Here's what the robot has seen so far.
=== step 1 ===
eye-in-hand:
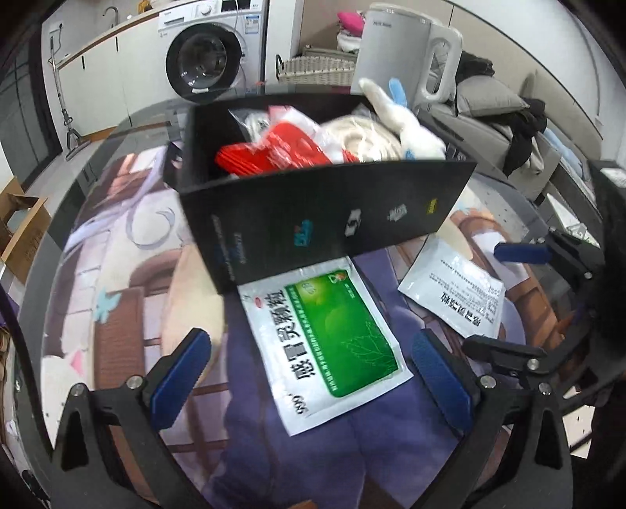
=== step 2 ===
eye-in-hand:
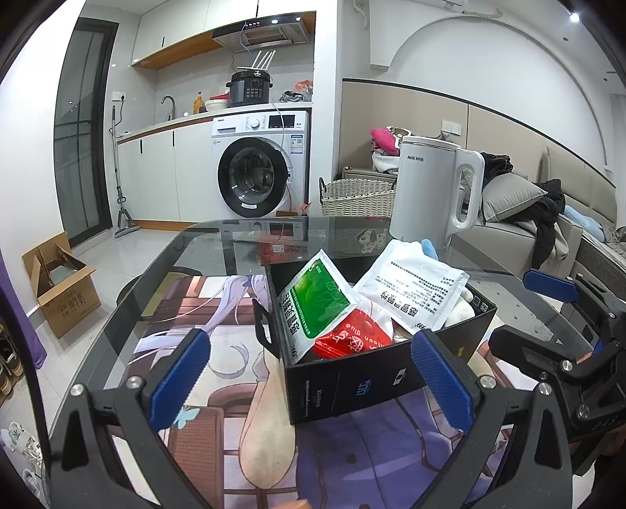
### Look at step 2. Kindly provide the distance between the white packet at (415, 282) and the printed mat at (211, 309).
22 cm

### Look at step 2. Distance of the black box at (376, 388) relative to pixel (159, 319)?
24 cm

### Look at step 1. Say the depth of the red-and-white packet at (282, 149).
10 cm

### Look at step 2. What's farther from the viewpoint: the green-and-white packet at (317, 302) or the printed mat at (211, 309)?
the printed mat

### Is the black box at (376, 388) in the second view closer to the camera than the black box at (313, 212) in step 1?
no

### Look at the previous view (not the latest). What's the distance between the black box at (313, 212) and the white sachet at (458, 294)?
12 cm

